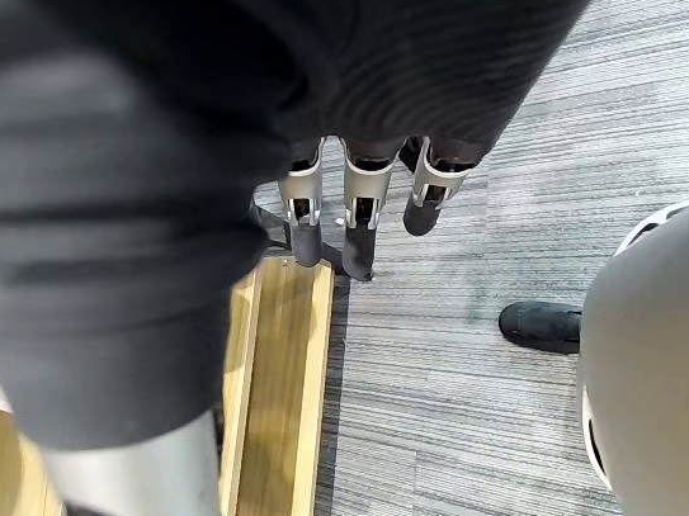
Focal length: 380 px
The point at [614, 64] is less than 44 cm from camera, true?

No

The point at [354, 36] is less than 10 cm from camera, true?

Yes

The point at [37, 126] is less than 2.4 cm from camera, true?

No

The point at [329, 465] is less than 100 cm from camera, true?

Yes

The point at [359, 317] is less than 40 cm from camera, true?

No

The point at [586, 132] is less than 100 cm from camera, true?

Yes

